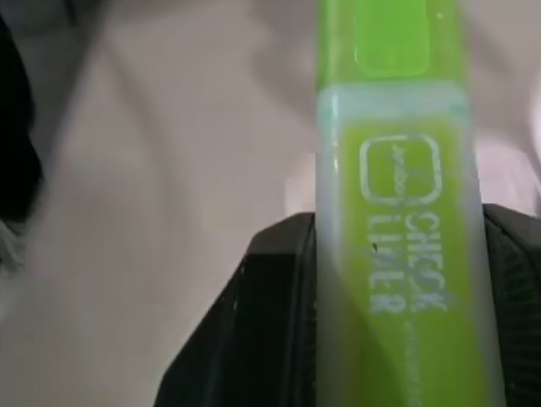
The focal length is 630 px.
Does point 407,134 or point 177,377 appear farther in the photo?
point 407,134

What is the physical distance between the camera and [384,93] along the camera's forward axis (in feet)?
0.301

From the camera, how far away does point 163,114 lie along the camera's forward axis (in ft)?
0.893

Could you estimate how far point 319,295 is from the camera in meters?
0.083

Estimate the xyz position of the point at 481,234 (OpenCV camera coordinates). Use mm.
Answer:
(29, 4, 83)

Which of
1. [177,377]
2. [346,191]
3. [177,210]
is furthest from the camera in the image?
[177,210]

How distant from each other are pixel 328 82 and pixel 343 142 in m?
0.013

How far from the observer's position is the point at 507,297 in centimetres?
7.6

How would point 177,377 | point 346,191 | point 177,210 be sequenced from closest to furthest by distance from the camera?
point 177,377 < point 346,191 < point 177,210

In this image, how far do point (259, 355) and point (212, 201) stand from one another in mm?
172

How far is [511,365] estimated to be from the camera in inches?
2.90

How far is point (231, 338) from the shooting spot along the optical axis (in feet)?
0.215

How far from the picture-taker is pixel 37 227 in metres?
0.242

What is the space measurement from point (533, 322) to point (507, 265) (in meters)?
0.011

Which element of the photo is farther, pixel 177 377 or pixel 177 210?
pixel 177 210

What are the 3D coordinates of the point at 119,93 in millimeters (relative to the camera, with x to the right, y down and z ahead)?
(-67, -50, 287)

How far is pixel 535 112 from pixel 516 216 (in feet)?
0.523

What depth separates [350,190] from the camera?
8.6 cm

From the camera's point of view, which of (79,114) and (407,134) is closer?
(407,134)

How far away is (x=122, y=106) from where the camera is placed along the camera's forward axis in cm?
28.1

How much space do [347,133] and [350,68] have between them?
12 mm

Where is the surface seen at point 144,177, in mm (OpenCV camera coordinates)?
(-48, -10, 249)
